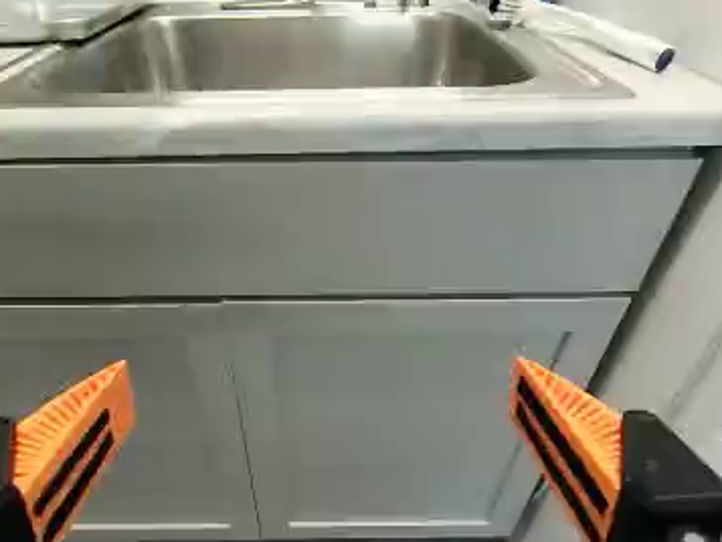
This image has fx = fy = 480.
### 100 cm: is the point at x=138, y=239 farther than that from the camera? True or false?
false

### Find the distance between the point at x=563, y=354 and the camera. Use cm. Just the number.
58.9

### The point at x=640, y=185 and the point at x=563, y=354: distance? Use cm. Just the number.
21.8

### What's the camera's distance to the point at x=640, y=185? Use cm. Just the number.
46.3

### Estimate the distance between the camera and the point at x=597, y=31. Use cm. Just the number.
58.0

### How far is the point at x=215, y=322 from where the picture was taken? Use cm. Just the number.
50.7

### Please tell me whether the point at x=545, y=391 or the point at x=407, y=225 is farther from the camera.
point at x=407, y=225

